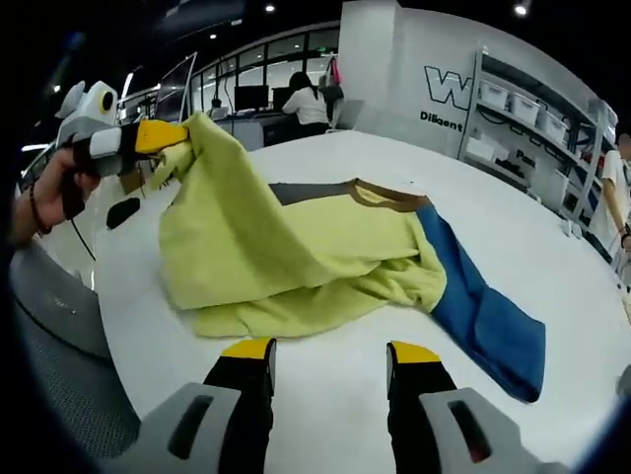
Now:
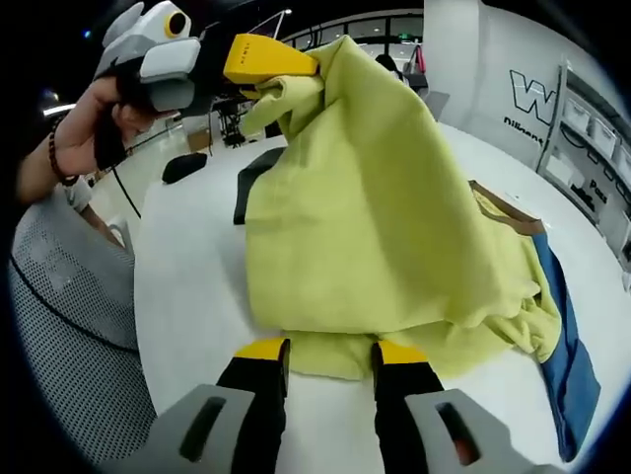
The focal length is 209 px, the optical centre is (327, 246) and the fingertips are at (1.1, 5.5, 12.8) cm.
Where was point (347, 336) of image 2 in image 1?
[235, 305]
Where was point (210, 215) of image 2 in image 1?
[145, 249]
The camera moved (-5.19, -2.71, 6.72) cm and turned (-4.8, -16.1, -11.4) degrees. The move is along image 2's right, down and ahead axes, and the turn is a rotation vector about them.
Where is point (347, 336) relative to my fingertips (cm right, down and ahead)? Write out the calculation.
Same point in image 1: (235, 305)
Lens distortion: small
Without the rotation = (235, 305) rotated by (4.8, 16.1, 11.4) degrees = (292, 271)
Disparity in y = 271 - 336 = -65 px
Pixels from centre = 271 - 246 = 25 px
Depth = (focal length × move down - pixels from centre × move ahead) / disparity = (209 × (-2.71) - 25 × 6.72) / (-65) = (-566.39 - 168) / (-65) = -734.39 / (-65) = 11.3 cm
Right of the camera ≈ 1.1 cm
Down from the camera ≈ 5.2 cm
From the fingertips = (right, down, depth) - fingertips = (1.1, 5.2, 11.3) - (1.1, 5.5, 12.8) = (0.0, -0.3, -1.5) cm
Is that point where the fingertips would close? yes
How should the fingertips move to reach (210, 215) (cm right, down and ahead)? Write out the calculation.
Same point in image 1: (145, 249)
Lens distortion: too large to triangulate
Depth ≈ 21.1 cm
Right of the camera ≈ -13.5 cm
Down from the camera ≈ -3.6 cm
From the fingertips = (right, down, depth) - fingertips = (-13.5, -3.6, 21.1) - (1.1, 5.5, 12.8) = (-14.6, -9.1, 8.3) cm
Is that point where the fingertips would close? no
